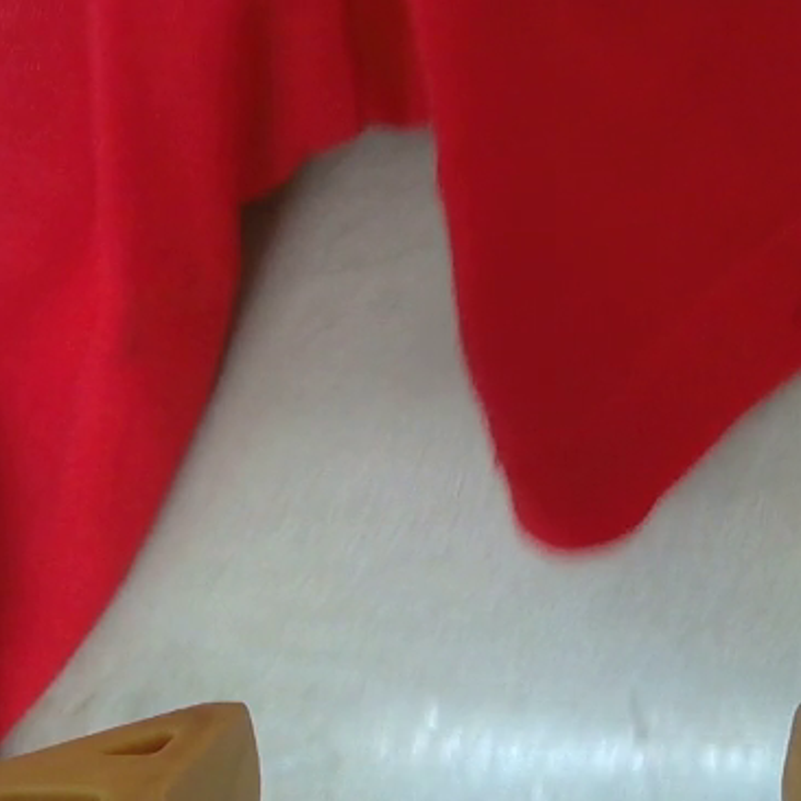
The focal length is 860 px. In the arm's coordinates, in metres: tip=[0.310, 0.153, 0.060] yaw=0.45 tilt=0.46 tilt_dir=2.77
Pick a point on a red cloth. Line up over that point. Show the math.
Red cloth: pixel (732, 132)
Going straight down, the gripper lands at: (618, 606)
Gap right in the image ≈ 0.016 m
Gap up in the image ≈ 0.070 m
Image right, in the arm's axes = (cos(yaw), sin(yaw)) = (cos(0.45), sin(0.45)) = (0.900, 0.435)
Image up, in the arm's axes = (-sin(yaw), cos(yaw)) = (-0.435, 0.900)
Move = gap right × image right + gap up × image up = 0.016 × (0.900, 0.435) + 0.070 × (-0.435, 0.900) = (-0.016, 0.070) m
Target = tip + move = (0.310, 0.153) + (-0.016, 0.070) = (0.294, 0.223) m
Distance to move = √((-0.016)² + 0.070²) = 0.072 m
Lined up before the move (within 0.02 m)? 0.072 ≥ 0.02, so no
